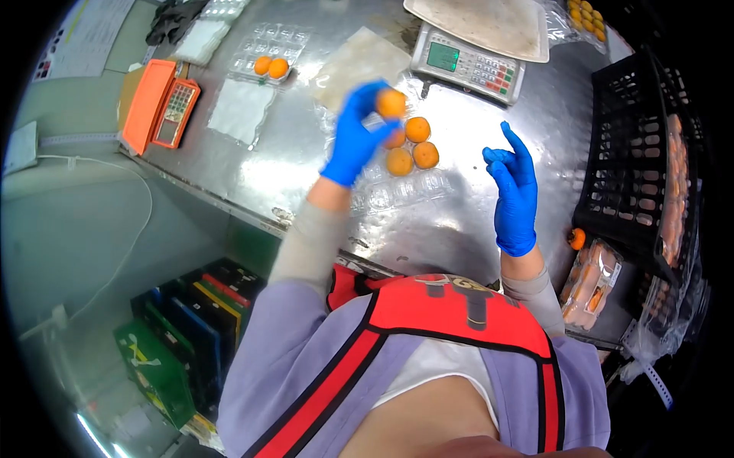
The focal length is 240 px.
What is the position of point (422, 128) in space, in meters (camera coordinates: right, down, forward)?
(0.120, -0.181, 0.402)

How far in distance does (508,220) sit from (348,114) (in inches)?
9.91

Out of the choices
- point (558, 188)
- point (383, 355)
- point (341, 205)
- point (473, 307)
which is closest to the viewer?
point (383, 355)

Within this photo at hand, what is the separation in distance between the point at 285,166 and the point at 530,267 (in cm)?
50.6

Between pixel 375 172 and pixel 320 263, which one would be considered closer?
pixel 320 263

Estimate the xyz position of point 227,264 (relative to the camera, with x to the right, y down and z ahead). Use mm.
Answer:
(-895, 273, 1431)

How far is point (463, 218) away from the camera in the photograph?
45.4 cm

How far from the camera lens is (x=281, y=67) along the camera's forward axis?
44.1cm

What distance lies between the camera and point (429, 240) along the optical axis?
0.47m

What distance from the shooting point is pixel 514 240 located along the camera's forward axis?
0.25 m

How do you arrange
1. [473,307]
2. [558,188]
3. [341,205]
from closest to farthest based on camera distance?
[473,307]
[341,205]
[558,188]

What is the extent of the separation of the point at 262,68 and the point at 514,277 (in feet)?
2.19

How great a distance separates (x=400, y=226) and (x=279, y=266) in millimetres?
254

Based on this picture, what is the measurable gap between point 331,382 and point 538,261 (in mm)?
297

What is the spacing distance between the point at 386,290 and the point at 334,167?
178 millimetres

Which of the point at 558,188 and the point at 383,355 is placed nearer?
the point at 383,355

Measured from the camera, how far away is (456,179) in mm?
446

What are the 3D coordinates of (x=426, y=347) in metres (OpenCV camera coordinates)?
(0.069, 0.121, 0.204)

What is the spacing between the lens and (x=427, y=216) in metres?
0.47

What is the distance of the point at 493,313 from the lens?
0.22 m

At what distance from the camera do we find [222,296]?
1.16 metres

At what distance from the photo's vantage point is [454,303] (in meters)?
0.24

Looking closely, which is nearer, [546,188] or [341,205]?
[341,205]
